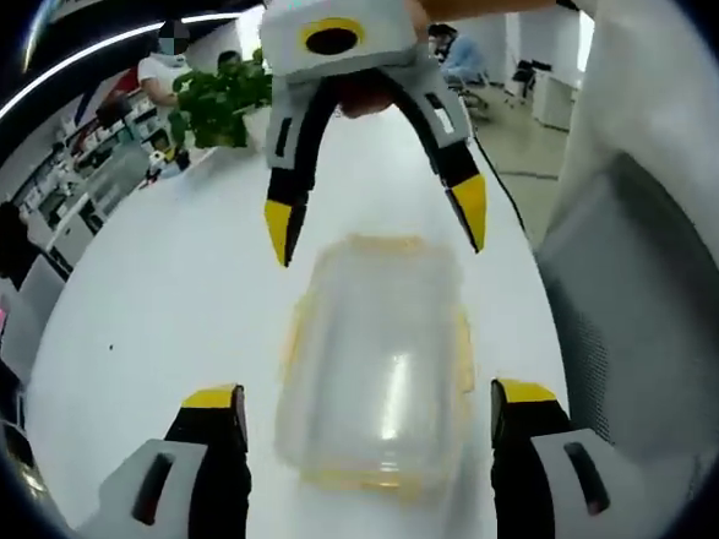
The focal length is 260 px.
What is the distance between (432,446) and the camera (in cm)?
16.3

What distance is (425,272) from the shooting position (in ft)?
0.896

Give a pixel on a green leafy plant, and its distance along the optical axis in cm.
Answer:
[223,99], 41.2 cm

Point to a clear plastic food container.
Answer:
[377, 361]

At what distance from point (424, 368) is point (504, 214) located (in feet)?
0.789

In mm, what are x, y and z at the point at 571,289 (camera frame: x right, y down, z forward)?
(239, 24, 221)

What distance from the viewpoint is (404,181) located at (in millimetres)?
390

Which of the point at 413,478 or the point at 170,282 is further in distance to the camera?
the point at 170,282

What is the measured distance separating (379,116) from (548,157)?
2.250 m

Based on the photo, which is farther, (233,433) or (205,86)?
(205,86)

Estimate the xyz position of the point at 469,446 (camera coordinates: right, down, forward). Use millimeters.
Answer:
(86, 140, 157)

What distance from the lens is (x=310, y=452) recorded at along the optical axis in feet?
0.564

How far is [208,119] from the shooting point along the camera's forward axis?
0.448 m

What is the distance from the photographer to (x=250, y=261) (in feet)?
1.059

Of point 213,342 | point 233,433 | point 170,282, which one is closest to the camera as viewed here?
point 233,433

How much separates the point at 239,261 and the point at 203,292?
6.5cm

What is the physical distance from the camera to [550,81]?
1.787 m

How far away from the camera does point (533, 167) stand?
5.755ft

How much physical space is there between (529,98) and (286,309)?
180.65 inches
